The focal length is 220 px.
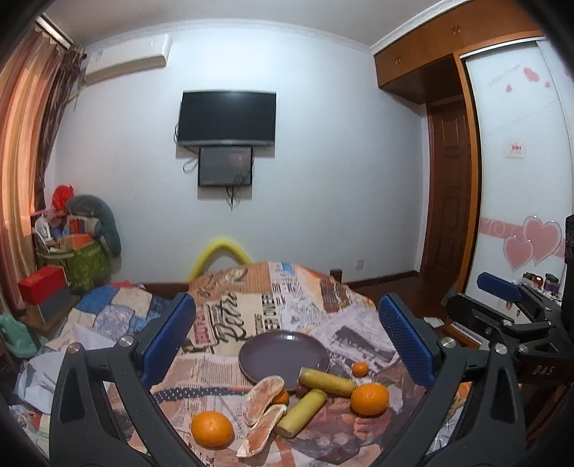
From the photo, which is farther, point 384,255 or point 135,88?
point 384,255

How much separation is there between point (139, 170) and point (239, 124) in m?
0.85

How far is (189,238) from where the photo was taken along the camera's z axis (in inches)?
61.89

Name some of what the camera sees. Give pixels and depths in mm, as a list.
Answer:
- plate (283, 356): 440 mm

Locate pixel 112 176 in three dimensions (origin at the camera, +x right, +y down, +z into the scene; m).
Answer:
(-1.388, -0.436, 1.295)

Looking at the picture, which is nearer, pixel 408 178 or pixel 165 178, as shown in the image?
pixel 165 178

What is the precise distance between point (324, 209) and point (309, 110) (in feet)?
2.79

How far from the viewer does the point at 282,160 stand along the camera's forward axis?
1664mm

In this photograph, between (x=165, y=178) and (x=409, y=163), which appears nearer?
(x=165, y=178)

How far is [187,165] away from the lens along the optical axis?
58.08 inches

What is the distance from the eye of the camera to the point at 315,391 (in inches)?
12.07

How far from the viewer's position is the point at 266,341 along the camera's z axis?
0.48 metres

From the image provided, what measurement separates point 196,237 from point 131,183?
691mm

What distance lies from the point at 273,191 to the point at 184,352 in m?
1.42

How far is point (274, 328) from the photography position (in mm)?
570

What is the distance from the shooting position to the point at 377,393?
26.2 centimetres

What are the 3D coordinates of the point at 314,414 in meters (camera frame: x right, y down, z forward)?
(0.044, 0.305, 0.273)

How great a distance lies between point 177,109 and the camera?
4.454ft
